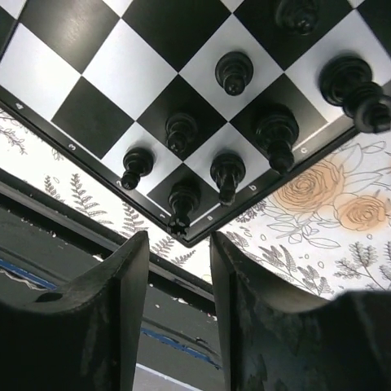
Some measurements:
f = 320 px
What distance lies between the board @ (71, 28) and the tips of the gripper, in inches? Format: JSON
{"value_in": 4.0}

